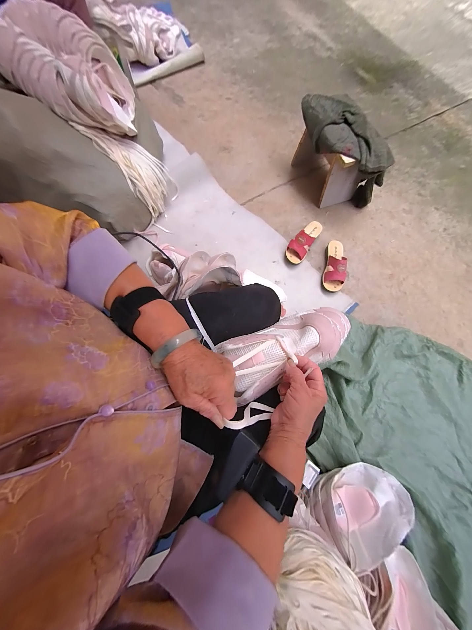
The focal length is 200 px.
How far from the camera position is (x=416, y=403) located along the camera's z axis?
2.294 feet

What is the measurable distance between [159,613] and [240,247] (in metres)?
0.88

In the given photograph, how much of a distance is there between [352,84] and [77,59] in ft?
4.49

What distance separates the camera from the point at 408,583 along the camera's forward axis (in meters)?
0.49

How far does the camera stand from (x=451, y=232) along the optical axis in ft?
2.94

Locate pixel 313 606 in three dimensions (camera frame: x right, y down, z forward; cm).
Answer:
(14.9, 55.9, 38.6)

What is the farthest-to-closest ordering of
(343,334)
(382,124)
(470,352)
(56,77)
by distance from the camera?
(382,124)
(470,352)
(56,77)
(343,334)

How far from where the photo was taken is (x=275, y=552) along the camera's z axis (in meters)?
0.19

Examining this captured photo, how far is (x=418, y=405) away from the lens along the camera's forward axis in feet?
2.29

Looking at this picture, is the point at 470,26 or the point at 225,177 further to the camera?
the point at 470,26

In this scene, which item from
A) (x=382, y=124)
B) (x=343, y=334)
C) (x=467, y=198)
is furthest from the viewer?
(x=382, y=124)

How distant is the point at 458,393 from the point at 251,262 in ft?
2.92

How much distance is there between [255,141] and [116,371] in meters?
1.29

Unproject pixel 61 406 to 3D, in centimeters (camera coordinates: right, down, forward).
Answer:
(-14.1, 7.3, 16.2)

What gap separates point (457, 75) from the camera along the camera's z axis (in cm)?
118.6

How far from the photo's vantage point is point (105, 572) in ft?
0.43

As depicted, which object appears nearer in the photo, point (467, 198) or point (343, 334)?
point (343, 334)

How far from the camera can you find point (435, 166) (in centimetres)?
100.2

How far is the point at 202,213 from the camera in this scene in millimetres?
915

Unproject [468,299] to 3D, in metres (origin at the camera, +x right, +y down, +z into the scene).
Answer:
(0.951, -0.063, 0.821)

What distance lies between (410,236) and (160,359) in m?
1.16

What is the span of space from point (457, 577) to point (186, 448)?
889 mm

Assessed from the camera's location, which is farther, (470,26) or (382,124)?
(470,26)
